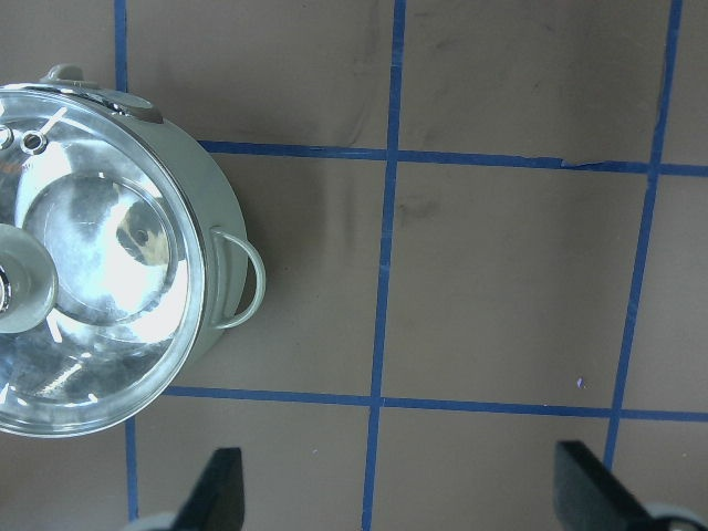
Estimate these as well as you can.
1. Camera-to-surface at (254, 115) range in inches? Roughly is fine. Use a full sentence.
The depth of the surface at (254, 115) is 18 inches.
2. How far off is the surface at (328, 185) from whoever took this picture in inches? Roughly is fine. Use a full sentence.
The z-distance from the camera to the surface at (328, 185) is 18 inches.
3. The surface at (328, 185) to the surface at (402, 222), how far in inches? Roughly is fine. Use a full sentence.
The surface at (328, 185) and the surface at (402, 222) are 3 inches apart.
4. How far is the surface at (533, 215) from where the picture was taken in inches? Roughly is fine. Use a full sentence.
The surface at (533, 215) is at a depth of 19 inches.
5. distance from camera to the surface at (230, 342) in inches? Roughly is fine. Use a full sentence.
In camera coordinates, the surface at (230, 342) has a depth of 20 inches.
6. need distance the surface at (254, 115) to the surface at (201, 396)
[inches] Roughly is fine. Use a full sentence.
The distance from the surface at (254, 115) to the surface at (201, 396) is 11 inches.
